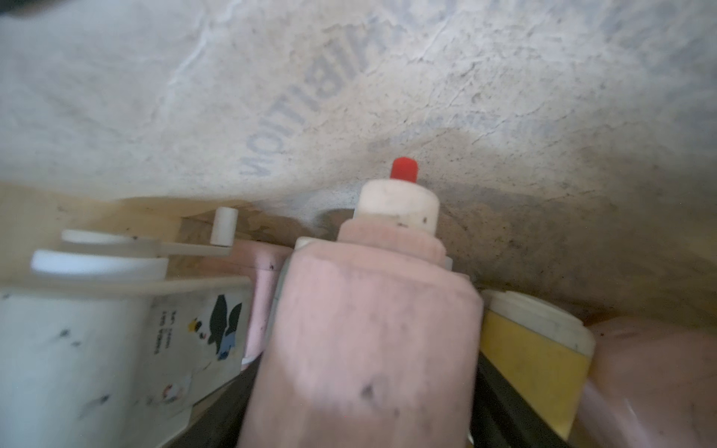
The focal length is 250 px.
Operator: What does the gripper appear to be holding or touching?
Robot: the pale pink bottle
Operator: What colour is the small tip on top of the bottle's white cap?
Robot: The tip is red.
Operator: Work out how far the gripper fingertips are from the point at (97, 341).
Robot: 8 cm
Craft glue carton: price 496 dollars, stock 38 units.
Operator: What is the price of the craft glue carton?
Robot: 496 dollars
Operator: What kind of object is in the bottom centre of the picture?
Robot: a squeeze bottle
